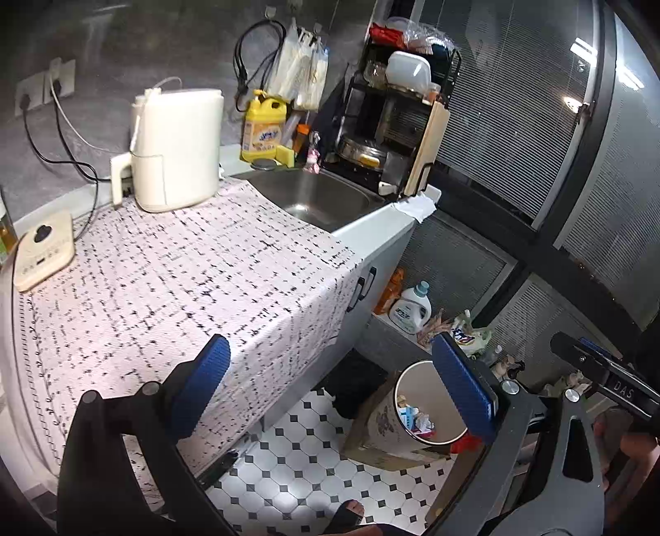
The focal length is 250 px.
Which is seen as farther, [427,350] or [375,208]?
[427,350]

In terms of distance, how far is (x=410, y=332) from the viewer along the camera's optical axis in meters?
1.086

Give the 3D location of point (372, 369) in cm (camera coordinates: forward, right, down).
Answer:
(127.8, 23.3, 56.5)

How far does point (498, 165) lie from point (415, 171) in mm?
375

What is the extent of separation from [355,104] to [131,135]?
30.30 inches

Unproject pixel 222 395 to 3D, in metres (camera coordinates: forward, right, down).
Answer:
(0.299, -0.151, 0.183)

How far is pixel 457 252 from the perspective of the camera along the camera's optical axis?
924 mm

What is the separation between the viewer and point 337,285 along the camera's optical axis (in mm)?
440

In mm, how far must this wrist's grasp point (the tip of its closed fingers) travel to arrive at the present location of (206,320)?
246

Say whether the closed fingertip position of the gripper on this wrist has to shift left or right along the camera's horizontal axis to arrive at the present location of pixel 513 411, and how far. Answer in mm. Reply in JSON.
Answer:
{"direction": "right", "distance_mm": 60}

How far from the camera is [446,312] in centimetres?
105.2

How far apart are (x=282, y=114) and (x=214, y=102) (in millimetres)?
395

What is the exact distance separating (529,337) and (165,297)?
1253 mm

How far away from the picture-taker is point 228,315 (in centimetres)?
32.5

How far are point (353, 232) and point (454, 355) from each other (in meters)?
0.482

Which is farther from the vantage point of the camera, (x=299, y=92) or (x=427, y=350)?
(x=427, y=350)

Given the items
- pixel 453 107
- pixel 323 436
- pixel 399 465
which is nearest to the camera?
pixel 453 107

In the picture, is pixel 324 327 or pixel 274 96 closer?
pixel 324 327

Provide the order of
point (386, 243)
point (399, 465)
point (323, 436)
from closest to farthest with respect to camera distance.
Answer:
point (386, 243), point (399, 465), point (323, 436)

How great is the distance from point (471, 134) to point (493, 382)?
95.0cm

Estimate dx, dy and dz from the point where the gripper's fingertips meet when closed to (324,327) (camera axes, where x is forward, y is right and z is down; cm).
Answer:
(37.9, -1.0, 9.3)

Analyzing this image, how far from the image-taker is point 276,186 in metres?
0.785

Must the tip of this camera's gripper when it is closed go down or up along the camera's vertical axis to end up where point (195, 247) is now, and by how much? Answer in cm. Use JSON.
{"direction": "up", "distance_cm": 6.5}

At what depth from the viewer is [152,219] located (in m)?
0.438

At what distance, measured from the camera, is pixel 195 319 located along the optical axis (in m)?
0.304

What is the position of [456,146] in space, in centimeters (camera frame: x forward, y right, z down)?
(78.4, 47.2, -43.7)

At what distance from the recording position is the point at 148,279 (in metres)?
0.327
